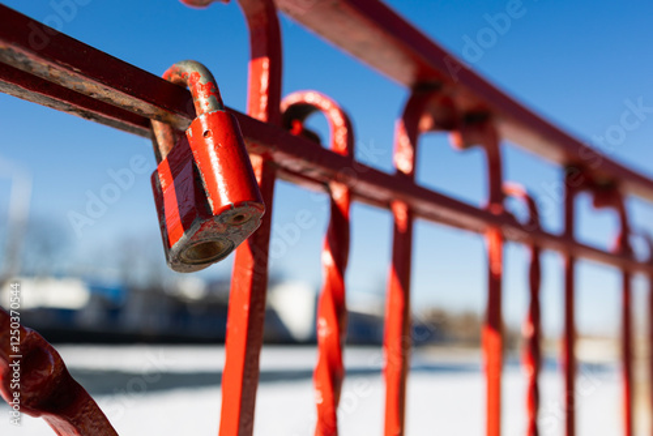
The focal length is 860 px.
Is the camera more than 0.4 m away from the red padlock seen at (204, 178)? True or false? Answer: False
